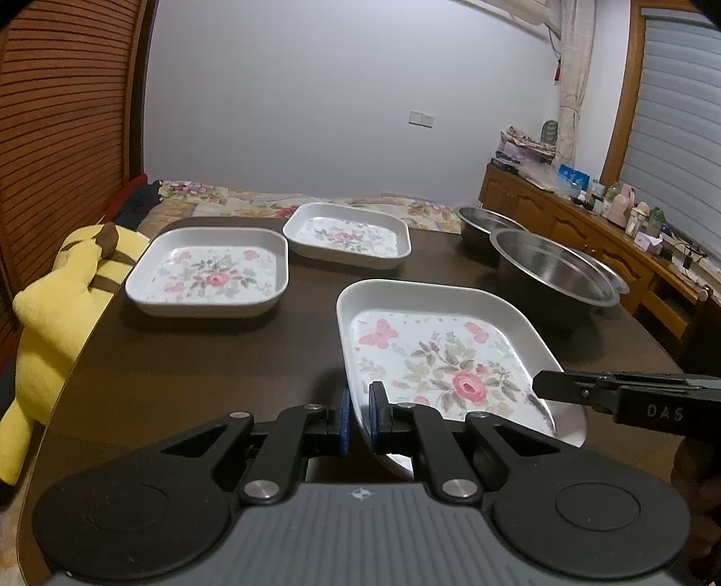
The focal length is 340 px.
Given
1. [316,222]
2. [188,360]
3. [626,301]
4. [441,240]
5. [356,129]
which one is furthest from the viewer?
[356,129]

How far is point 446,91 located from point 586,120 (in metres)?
0.97

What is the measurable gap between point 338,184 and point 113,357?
209.8cm

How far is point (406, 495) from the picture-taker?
6.0cm

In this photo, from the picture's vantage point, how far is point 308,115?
1.78m

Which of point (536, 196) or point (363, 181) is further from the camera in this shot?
point (363, 181)

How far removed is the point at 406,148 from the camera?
202.0 cm

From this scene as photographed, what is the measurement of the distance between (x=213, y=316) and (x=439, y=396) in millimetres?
179

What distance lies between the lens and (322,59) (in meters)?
1.57

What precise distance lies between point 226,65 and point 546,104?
87.97 inches

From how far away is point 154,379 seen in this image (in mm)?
187

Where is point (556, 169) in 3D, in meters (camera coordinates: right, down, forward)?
(1.263, -0.960, 1.790)

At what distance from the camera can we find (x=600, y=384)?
0.459 ft

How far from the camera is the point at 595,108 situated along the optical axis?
147.0 centimetres

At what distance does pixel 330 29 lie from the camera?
4.771ft

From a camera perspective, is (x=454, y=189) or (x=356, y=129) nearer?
(x=356, y=129)

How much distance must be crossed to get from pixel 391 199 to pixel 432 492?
5.059ft

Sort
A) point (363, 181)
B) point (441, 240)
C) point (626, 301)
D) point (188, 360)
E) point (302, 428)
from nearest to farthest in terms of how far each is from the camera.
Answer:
point (302, 428) → point (188, 360) → point (441, 240) → point (626, 301) → point (363, 181)

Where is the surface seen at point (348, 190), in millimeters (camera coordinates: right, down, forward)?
(-109, -829, 2132)

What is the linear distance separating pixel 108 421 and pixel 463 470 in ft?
0.65

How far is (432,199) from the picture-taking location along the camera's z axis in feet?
7.42

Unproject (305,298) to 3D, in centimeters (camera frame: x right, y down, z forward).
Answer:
(-5.2, -1.5, 29.3)

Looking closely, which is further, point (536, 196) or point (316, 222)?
point (536, 196)
